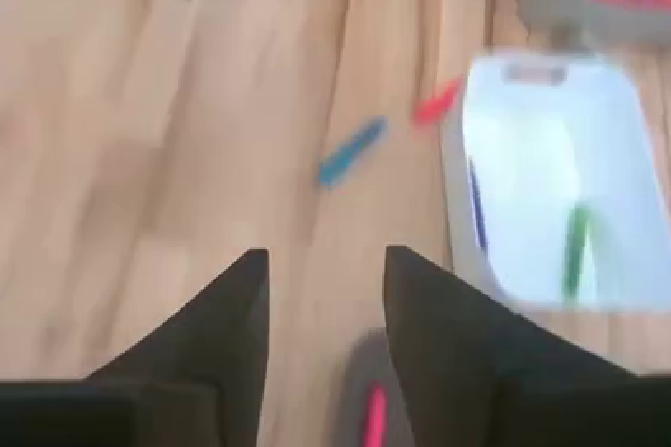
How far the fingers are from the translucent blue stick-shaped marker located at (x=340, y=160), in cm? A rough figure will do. Close to 36 centimetres.
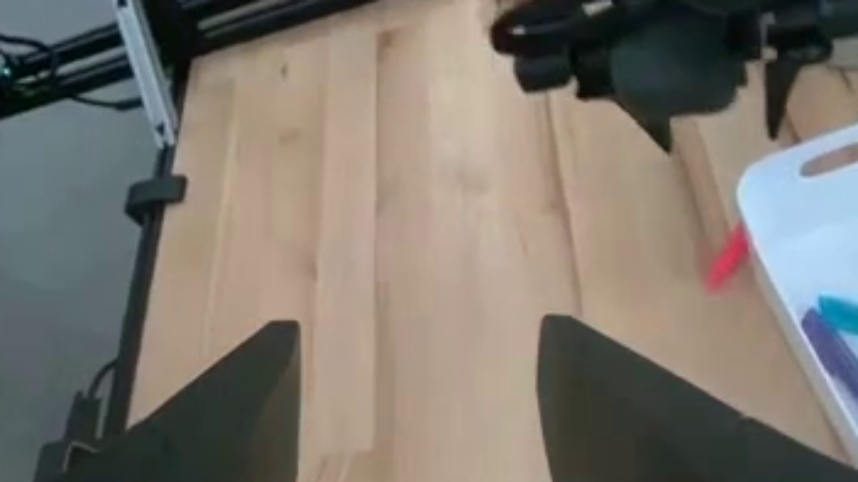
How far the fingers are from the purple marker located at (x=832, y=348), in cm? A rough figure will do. Close to 40 centimetres.
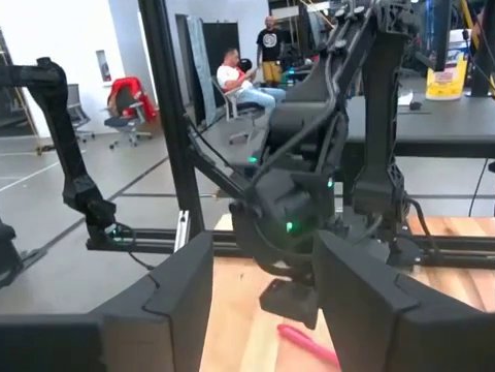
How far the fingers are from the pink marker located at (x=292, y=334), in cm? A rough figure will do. Close to 43 centimetres.
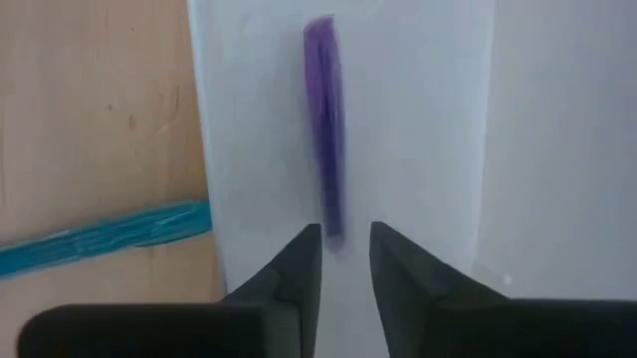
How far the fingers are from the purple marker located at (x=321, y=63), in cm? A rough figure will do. Close to 7 centimetres.
